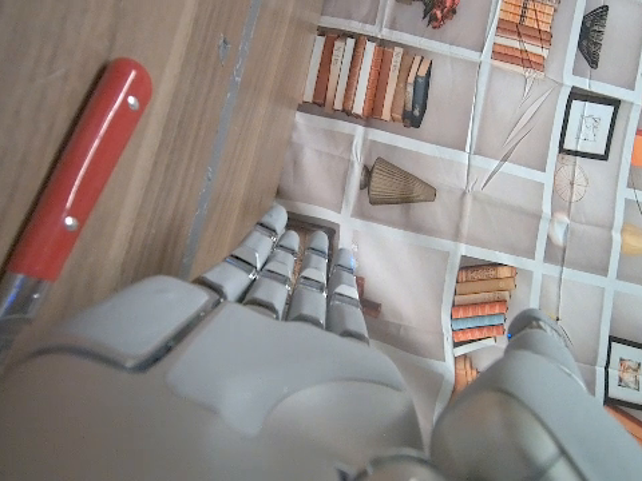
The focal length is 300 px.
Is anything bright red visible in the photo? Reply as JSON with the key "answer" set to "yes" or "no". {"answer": "yes"}
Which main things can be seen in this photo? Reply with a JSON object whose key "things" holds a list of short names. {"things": ["red-handled utensil", "grey robotic hand", "wood-grain surface", "sheet printed with shelves and books"]}
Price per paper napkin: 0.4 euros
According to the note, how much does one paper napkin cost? One paper napkin costs 0.4 euros.
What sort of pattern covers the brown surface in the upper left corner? It has a streaky wood-grain pattern.
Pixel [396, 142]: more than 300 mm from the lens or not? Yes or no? yes
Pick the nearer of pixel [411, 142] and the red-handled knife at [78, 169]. The red-handled knife at [78, 169] is nearer the lens.
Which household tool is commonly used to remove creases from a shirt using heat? A clothes iron
